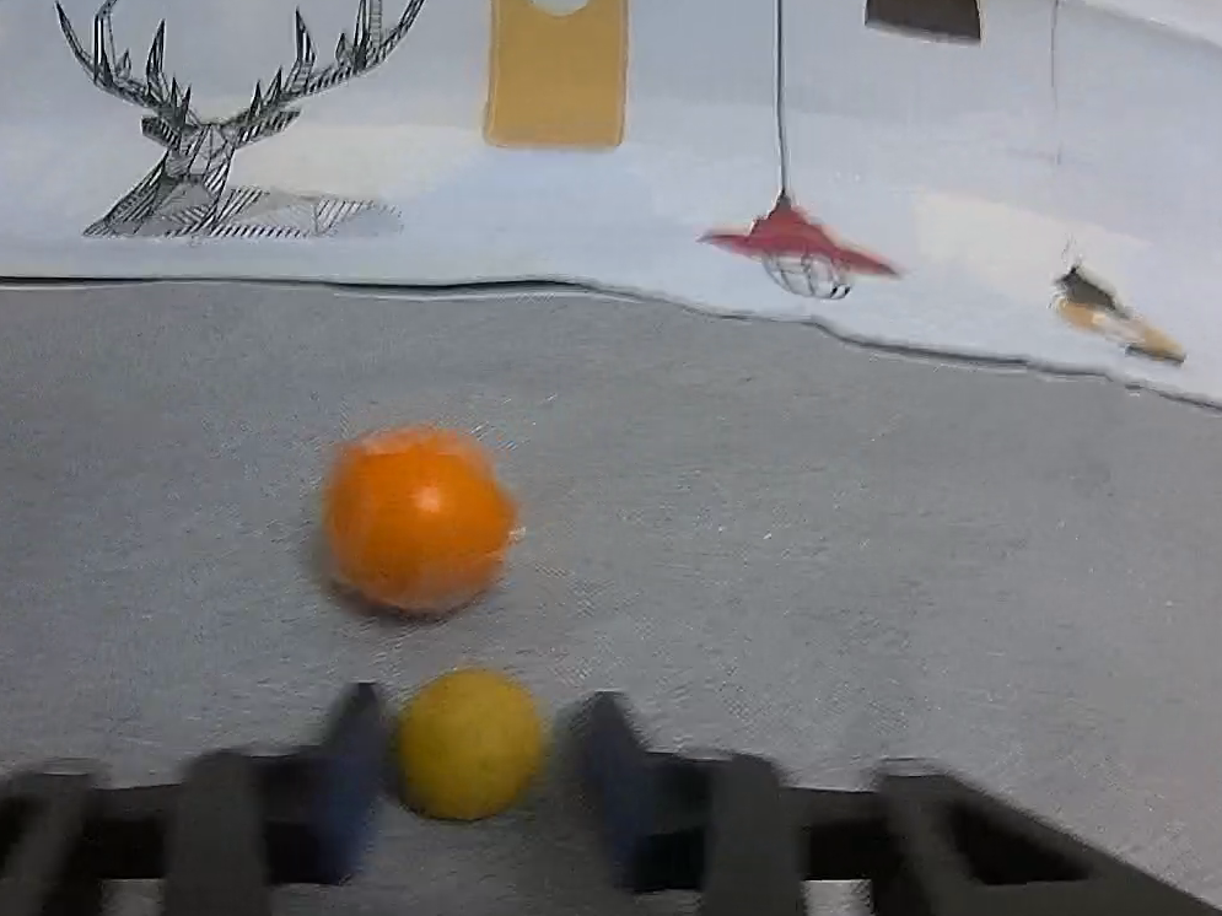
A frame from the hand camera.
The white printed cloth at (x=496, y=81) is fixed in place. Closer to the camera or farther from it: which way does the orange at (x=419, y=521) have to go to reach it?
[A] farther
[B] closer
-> A
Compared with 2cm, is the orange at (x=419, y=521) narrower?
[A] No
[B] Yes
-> A
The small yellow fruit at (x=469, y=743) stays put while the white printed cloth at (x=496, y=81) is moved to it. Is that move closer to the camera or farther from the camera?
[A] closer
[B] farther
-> A
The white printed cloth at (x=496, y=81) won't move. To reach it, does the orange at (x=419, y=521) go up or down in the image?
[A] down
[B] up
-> B
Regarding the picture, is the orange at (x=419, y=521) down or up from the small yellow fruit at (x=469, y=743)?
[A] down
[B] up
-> B
